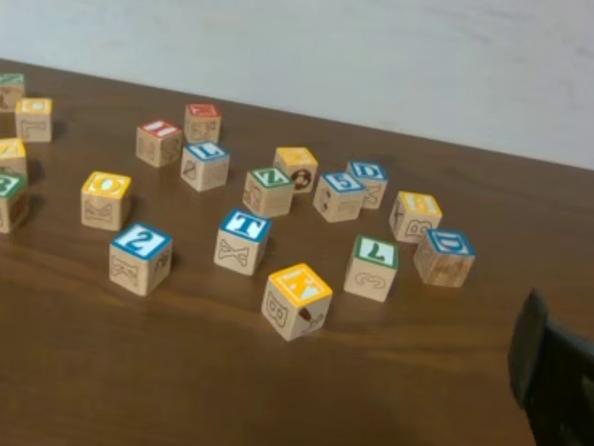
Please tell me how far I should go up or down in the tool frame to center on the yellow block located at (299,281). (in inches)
4.5 in down
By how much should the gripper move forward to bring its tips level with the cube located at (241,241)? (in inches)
9.1 in
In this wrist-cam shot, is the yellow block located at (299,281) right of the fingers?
Yes
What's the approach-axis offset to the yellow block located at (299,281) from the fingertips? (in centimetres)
19.0 cm
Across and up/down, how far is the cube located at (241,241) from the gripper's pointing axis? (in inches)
0.2 in left / 4.3 in down
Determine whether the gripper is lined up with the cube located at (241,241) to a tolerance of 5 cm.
No
